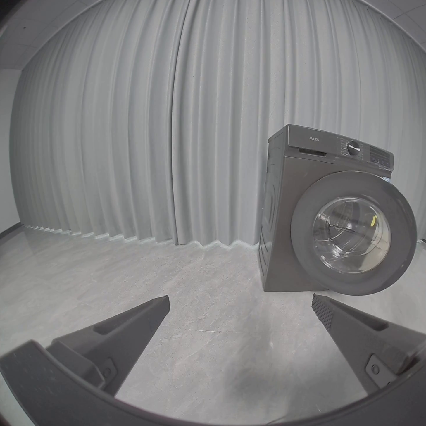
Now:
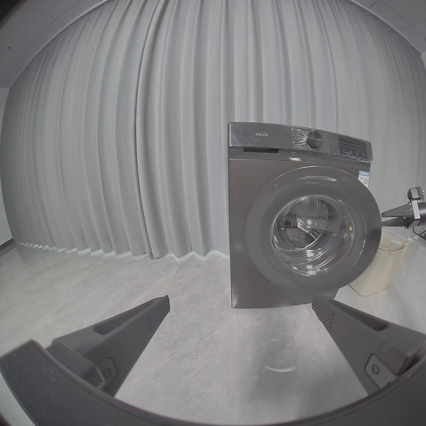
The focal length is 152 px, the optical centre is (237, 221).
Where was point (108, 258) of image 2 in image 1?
[129, 243]
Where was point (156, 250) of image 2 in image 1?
[182, 237]
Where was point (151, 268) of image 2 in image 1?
[177, 254]
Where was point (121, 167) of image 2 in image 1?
[152, 153]
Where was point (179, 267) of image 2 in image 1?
[206, 254]
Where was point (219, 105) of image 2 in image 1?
[256, 101]
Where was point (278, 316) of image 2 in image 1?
[304, 299]
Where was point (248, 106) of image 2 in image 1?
[282, 106]
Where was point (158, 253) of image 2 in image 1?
[184, 240]
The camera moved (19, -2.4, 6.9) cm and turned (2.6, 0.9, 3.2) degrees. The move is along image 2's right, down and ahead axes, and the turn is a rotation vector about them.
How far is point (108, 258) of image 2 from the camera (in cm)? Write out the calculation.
Same point in image 1: (129, 243)
Lens distortion: too large to triangulate
Estimated depth: about 111.5 cm
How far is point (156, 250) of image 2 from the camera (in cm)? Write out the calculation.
Same point in image 1: (182, 237)
Lens distortion: too large to triangulate
Estimated depth: about 112.7 cm
